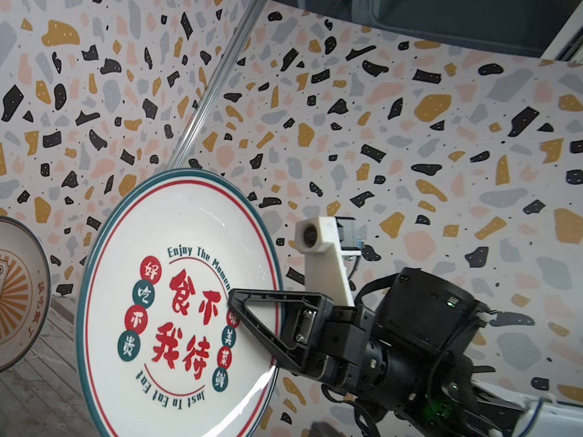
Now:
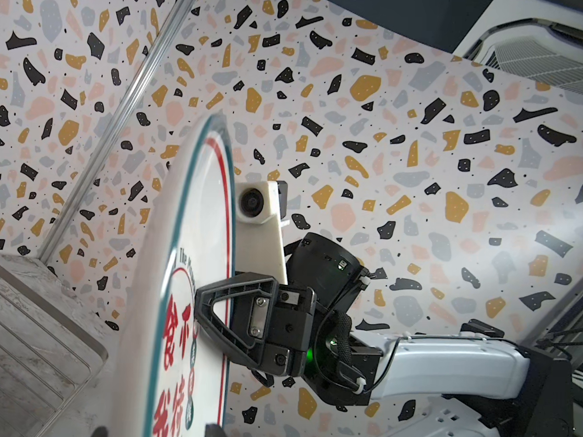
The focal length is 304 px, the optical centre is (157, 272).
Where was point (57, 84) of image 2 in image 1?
[117, 146]
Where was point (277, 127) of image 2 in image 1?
[333, 158]
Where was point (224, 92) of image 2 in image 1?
[274, 131]
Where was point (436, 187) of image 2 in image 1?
[539, 204]
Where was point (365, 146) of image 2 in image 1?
[439, 167]
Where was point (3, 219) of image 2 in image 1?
[72, 266]
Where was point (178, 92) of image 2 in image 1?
[227, 136]
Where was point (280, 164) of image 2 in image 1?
[340, 195]
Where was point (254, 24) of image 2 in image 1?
[301, 64]
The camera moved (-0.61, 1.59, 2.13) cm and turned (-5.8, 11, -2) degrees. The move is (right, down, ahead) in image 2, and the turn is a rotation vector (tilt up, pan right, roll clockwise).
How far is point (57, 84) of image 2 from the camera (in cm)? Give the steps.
Same point in image 1: (117, 146)
Lens distortion: small, but non-square pixels can throw off triangulation
Depth by eye ≈ 67.2 cm
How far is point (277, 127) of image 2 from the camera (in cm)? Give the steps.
Same point in image 1: (333, 158)
Lens distortion: small, but non-square pixels can throw off triangulation
Depth by eye ≈ 77.9 cm
